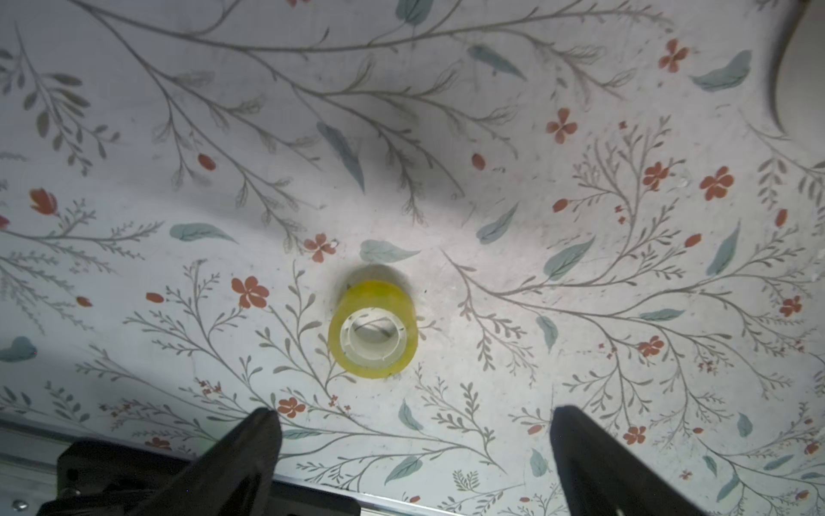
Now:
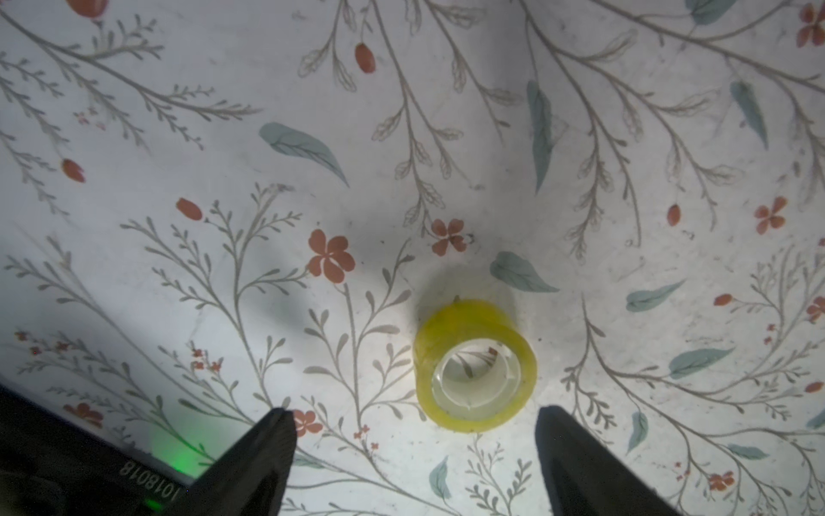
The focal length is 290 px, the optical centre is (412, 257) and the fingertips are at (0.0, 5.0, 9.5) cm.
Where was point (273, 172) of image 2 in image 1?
[190, 254]
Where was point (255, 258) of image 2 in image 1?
[206, 311]
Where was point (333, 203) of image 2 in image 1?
[234, 258]
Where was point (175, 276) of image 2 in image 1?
[167, 341]
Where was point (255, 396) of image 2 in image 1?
[251, 399]
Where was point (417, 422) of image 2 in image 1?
[368, 381]
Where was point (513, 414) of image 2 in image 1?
[414, 352]
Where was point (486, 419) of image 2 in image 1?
[397, 362]
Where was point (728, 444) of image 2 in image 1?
[638, 315]
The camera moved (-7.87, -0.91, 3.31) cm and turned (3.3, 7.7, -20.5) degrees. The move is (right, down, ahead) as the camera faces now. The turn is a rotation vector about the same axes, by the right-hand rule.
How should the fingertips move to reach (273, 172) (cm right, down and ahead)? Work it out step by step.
In image 1: (190, 254)
Lens distortion: small
Corrected for the turn = (190, 254) rotated by (-3.3, -7.7, 20.5) degrees = (138, 177)
Parallax in x = 138 - 273 = -135 px
Pixels from centre = 138 - 412 = -274 px
Depth = (focal length * move right - pixels from centre * move ahead) / parallax = (290 * (-7.87) - (-274) * 3.31) / (-135) = (-2282.3 - (-906.94)) / (-135) = -1375.36 / (-135) = 10.2 cm
Right of the camera ≈ -4.8 cm
Down from the camera ≈ -2.8 cm
Offset = (right, down, depth) - fingertips = (-4.8, -2.8, 10.2) - (0.0, 5.0, 9.5) = (-4.8, -7.8, 0.7) cm
Is that point where the fingertips would close? no
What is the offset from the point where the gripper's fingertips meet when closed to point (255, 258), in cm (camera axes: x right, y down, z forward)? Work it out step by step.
In image 1: (206, 311)
Lens distortion: small
Corrected for the turn = (206, 311) rotated by (-3.3, -7.7, 20.5) degrees = (130, 243)
Parallax in x = 130 - 255 = -125 px
Pixels from centre = 130 - 412 = -282 px
Depth = (focal length * move right - pixels from centre * move ahead) / parallax = (290 * (-7.87) - (-282) * 3.31) / (-125) = (-2282.3 - (-933.42)) / (-125) = -1348.88 / (-125) = 10.8 cm
Right of the camera = (x - centre x) * depth / focal length = (255 - 412) * 10.8 / 290 = -5.8 cm
Down from the camera = (y - centre y) * depth / focal length = (258 - 257) * 10.8 / 290 = 0.0 cm
Offset = (right, down, depth) - fingertips = (-5.8, 0.0, 10.8) - (0.0, 5.0, 9.5) = (-5.8, -5.0, 1.3) cm
Is that point where the fingertips would close? no
